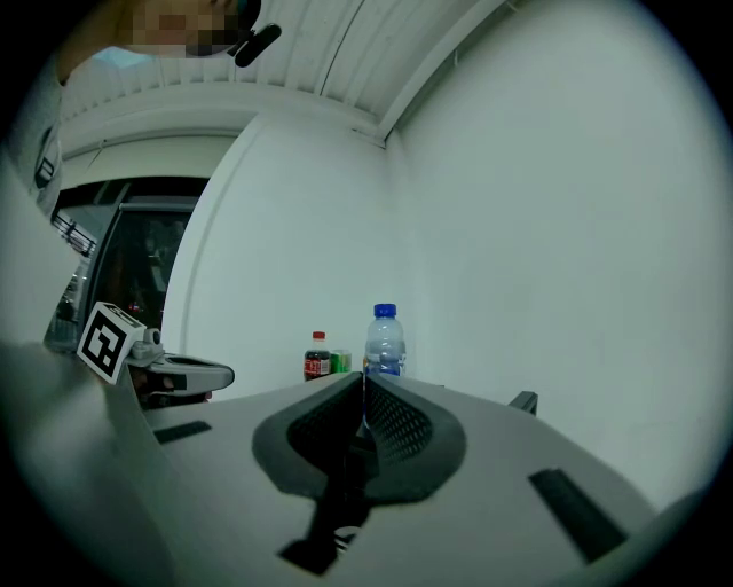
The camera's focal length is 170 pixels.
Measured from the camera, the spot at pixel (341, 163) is 94.7 centimetres away.
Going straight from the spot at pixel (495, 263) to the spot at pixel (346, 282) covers 59.1 centimetres.
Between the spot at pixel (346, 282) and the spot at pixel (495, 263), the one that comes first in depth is the spot at pixel (495, 263).
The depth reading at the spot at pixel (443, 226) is 69.9 centimetres.
